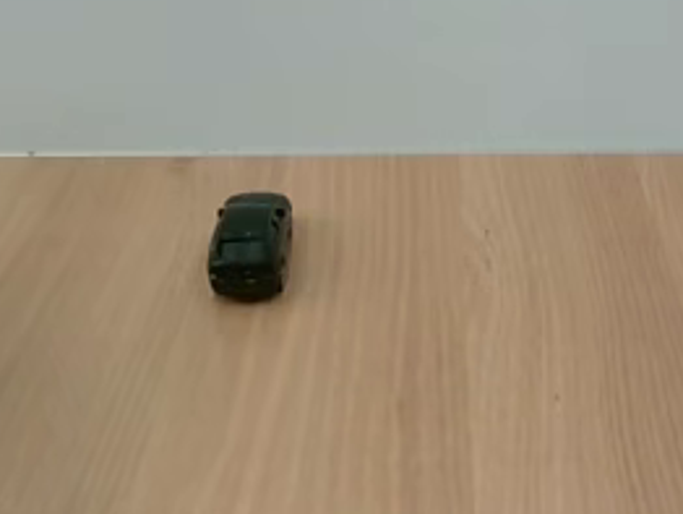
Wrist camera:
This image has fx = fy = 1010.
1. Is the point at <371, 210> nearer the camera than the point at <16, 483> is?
no
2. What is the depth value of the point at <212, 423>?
33.5 cm
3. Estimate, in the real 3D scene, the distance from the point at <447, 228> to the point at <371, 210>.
3.7 cm
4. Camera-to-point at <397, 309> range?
38.3 cm
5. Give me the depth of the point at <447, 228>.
43.1 cm
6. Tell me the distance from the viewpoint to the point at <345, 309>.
38.5 cm
